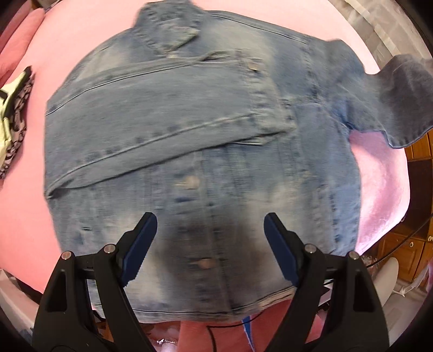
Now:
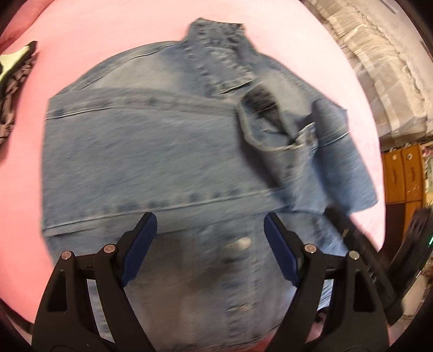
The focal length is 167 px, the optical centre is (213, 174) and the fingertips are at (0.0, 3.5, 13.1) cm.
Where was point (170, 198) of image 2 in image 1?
[121, 144]
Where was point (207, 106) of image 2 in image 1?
[152, 66]
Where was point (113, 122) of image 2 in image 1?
[84, 101]
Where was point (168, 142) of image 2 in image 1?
[121, 101]
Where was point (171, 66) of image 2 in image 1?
[124, 47]
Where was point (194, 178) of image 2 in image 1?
[140, 124]
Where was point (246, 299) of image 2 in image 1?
[208, 252]
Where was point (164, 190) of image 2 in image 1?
[118, 138]
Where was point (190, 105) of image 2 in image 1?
[138, 70]
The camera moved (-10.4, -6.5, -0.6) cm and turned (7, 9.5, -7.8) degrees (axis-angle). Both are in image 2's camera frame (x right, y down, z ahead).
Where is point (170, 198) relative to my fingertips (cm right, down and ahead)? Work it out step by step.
Same point in image 1: (121, 144)
Lens distortion: too large to triangulate
Depth by eye: about 19.0 cm
Right of the camera: about -5.1 cm
Down from the camera: about 2.8 cm
From the fingertips = (right, down, depth) - fingertips = (-5.1, 2.8, 19.0) - (0.0, 3.5, 13.1) = (-5.1, -0.7, 5.9) cm
Would closing now pinch that exact spot? no
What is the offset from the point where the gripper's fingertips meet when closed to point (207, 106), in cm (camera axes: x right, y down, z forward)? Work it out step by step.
Same point in image 1: (152, 66)
Lens distortion: too large to triangulate
Depth by eye: about 22.1 cm
Right of the camera: about -0.8 cm
Down from the camera: about -9.5 cm
From the fingertips = (right, down, depth) - fingertips = (-0.8, -9.5, 22.1) - (0.0, 3.5, 13.1) = (-0.8, -13.0, 9.0) cm
Would closing now pinch that exact spot? no
